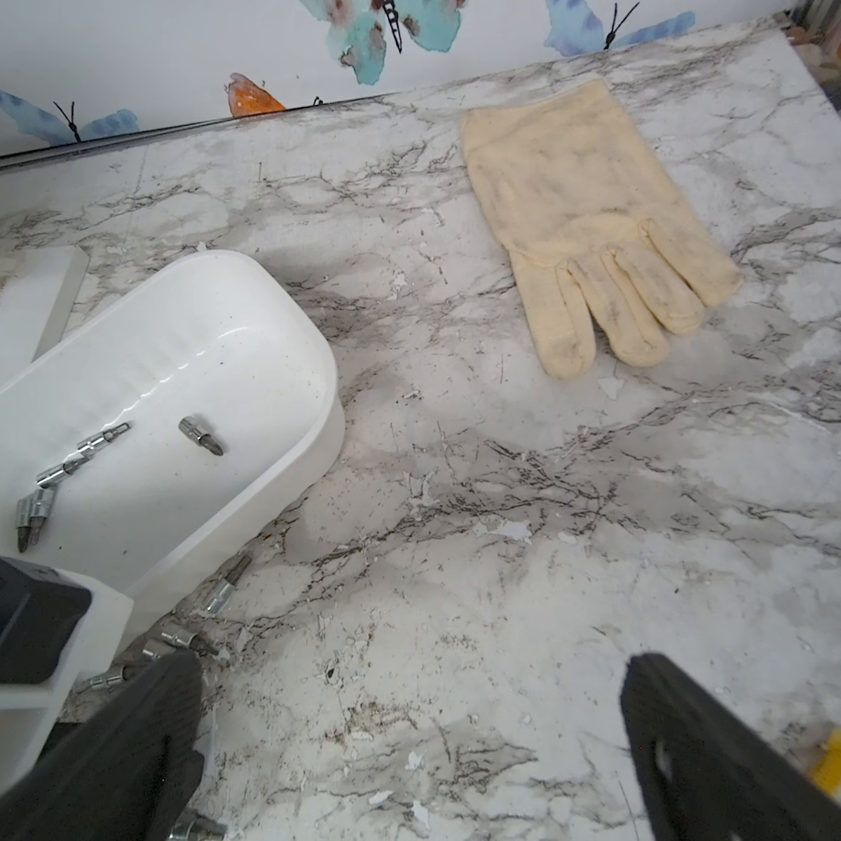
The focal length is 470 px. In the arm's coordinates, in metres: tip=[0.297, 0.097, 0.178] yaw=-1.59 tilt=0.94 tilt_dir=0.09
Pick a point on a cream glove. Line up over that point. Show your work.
Cream glove: at (607, 243)
Where the gripper would land: (448, 679)
Offset right in the picture ≈ 0.120 m
Offset up in the picture ≈ 0.251 m
Picture right, in the arm's axes = (cos(yaw), sin(yaw)) = (cos(-1.59), sin(-1.59)) = (-0.019, -1.000)
Picture up, in the arm's axes = (-sin(yaw), cos(yaw)) = (1.000, -0.019)
Move = offset right * picture right + offset up * picture up = 0.120 * (-0.019, -1.000) + 0.251 * (1.000, -0.019) = (0.249, -0.125) m
Target = tip + move = (0.297, 0.097) + (0.249, -0.125) = (0.546, -0.028) m
Distance to move = sqrt(0.249^2 + (-0.125)^2) = 0.279 m
Lined up before moving (within 0.02 m)? 0.279 >= 0.02, so no
